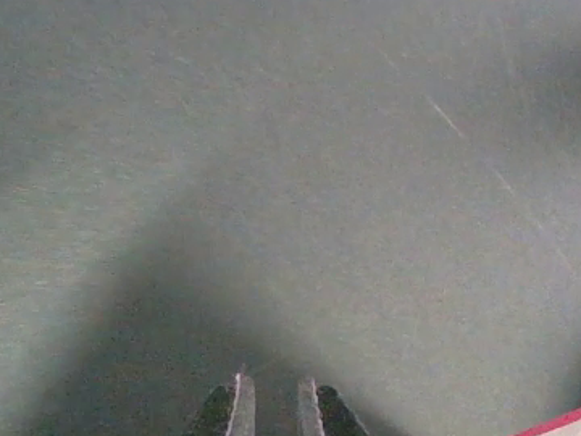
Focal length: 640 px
closest to cam between the spot at (430, 262) and the spot at (213, 160)?
the spot at (213, 160)

I need to know: is the spot at (129, 322) nearer the camera than the spot at (271, 118) is?
yep

how far the spot at (15, 349) from the spot at (213, 160)
Report lengths in cm.
6.7 cm

the camera and the spot at (34, 410) less than 6.6 cm apart?
nope

camera to the spot at (15, 349) distance pls
Report lengths in cm.
13.2 cm

Quick sanity check: the spot at (208, 159) more than 13 cm out from the camera?
yep

Measure how far the spot at (271, 118) and the spot at (430, 262) are from each other. Report lengths in cm.
8.1 cm

